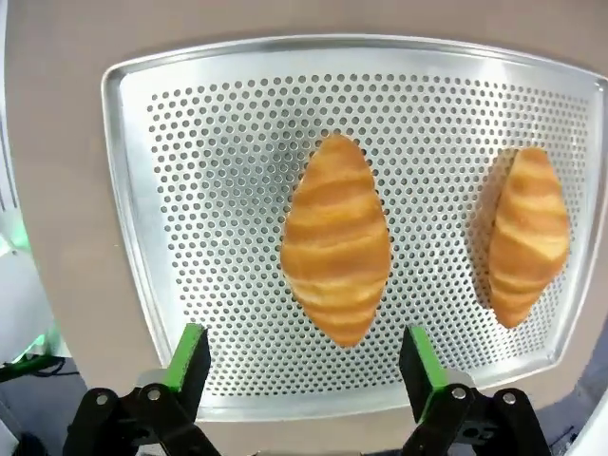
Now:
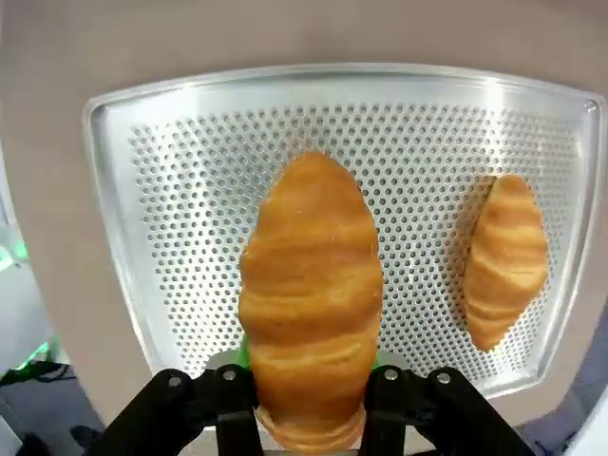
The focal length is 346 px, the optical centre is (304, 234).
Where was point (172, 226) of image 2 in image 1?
[188, 197]
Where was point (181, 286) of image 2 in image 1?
[196, 263]
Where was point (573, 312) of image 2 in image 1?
[588, 292]
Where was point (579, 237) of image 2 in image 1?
[595, 214]
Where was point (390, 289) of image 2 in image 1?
[416, 263]
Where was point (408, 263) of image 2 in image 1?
[432, 236]
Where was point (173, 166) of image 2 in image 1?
[190, 133]
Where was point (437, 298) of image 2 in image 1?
[462, 274]
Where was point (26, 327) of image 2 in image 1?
[24, 317]
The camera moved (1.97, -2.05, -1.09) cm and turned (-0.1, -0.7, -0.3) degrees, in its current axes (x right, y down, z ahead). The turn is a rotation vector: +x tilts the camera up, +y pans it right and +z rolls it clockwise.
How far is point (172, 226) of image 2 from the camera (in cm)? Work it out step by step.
Match in image 1: (188, 197)
Lens distortion: too large to triangulate
Estimated depth ≈ 24.0 cm
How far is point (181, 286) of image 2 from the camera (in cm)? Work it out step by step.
Match in image 1: (196, 263)
Lens distortion: too large to triangulate
Estimated depth ≈ 25.8 cm
